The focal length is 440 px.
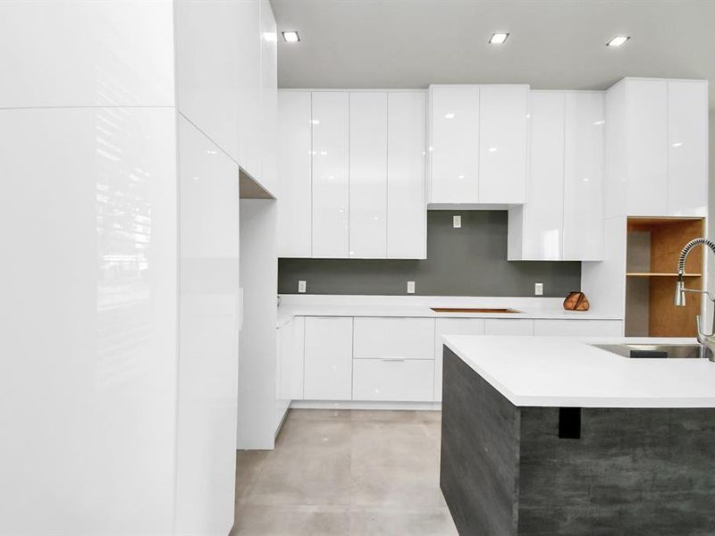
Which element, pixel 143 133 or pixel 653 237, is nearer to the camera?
pixel 143 133

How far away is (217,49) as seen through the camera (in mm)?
1591

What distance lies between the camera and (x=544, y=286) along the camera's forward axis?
420cm

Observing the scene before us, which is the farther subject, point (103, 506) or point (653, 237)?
point (653, 237)

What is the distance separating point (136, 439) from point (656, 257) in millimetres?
4412

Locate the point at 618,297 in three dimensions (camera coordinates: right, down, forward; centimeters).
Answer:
(215, 24, 363)

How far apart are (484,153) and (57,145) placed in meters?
3.20

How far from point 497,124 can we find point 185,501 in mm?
3506

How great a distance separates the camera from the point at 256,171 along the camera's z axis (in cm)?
225

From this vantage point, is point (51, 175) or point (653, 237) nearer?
point (51, 175)

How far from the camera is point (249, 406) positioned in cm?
289

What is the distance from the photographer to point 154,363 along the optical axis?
127cm

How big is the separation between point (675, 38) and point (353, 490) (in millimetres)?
3553

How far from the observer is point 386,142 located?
3826 mm

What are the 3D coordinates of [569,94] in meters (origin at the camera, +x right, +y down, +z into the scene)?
(1.84, -1.51, 3.82)

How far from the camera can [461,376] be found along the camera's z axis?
195 centimetres

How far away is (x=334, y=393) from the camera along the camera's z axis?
3.63 metres

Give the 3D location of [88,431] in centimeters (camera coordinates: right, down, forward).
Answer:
(-79, 48, 127)

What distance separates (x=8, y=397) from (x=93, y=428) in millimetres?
266

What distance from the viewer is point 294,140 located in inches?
150

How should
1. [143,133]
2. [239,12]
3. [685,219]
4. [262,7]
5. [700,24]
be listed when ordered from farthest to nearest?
[685,219] → [700,24] → [262,7] → [239,12] → [143,133]

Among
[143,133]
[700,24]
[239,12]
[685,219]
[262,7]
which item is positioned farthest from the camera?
[685,219]

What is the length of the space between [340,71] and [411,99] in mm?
725
